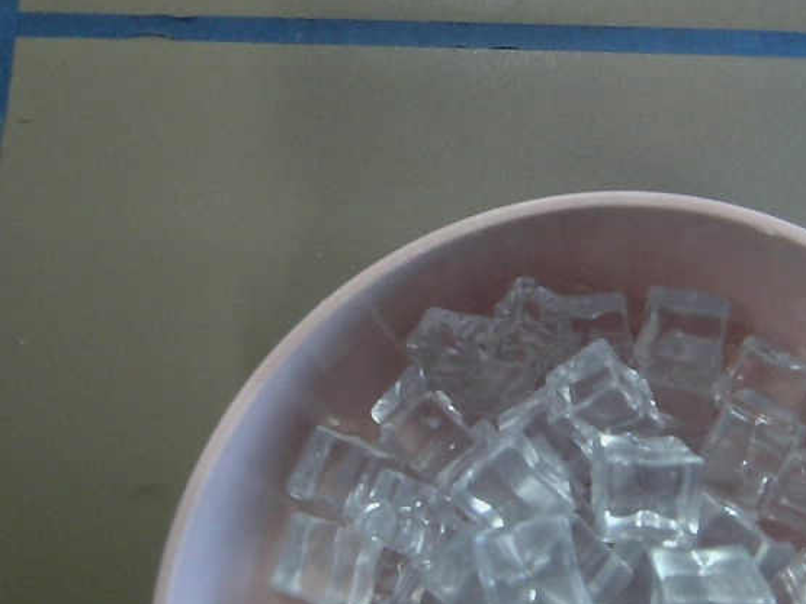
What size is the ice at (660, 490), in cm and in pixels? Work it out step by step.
Real size ≈ 2.7 cm
Edge pixels: (592, 485), (699, 493)
Size in pixels = √((699 − 592)² + (493 − 485)²) = 107 px
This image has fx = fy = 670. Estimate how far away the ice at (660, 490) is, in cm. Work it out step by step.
Depth = focal length × real size ÷ size in pixels = 670 × 2.7 ÷ 107 = 16.9 cm
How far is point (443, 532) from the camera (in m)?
0.183
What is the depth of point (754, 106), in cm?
25.3
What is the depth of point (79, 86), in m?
0.255
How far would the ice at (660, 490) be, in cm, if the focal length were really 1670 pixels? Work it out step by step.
Depth = focal length × real size ÷ size in pixels = 1670 × 2.7 ÷ 107 = 42.1 cm
